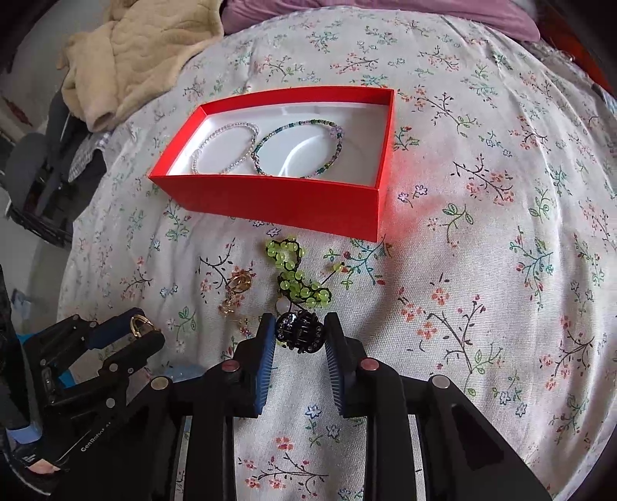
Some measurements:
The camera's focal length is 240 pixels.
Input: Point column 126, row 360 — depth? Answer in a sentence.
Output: It's 4.7 in away.
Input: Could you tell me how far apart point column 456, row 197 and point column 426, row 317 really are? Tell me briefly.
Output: Somewhere around 3.5 in.
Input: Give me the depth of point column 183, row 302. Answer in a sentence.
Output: I'd say 7.0 in.
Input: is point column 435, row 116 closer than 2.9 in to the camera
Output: No
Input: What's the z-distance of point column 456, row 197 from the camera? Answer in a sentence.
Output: The camera is 5.4 in from point column 456, row 197.
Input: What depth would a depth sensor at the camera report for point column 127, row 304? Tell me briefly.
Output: Looks like 7.6 in.
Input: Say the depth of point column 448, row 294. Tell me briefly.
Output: Looks like 4.7 in.
